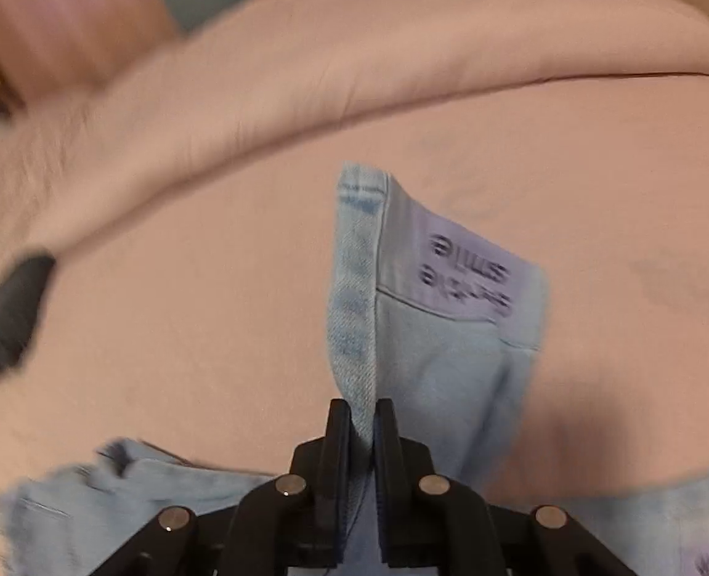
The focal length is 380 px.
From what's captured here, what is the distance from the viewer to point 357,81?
1.140 ft

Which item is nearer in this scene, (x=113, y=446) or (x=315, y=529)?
(x=315, y=529)

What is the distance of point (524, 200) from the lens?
260mm

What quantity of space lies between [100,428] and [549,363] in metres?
0.392

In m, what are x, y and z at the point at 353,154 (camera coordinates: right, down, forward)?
(-0.002, -0.133, 0.360)

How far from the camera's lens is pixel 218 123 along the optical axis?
392mm

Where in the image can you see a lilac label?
(470,278)

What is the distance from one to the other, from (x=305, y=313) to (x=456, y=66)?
10.93 inches

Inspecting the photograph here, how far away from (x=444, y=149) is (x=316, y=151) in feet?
0.455

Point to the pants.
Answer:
(412, 381)

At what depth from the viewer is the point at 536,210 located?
25.0cm

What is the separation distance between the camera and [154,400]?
0.288 m

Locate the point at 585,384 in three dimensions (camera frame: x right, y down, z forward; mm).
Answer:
(127, 51, 175)

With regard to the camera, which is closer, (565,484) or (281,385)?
(565,484)

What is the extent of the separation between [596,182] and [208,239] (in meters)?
0.367

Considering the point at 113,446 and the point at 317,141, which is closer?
the point at 113,446

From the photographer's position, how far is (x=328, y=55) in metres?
0.355

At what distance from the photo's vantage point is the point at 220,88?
424 millimetres

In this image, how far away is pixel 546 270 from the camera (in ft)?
0.728
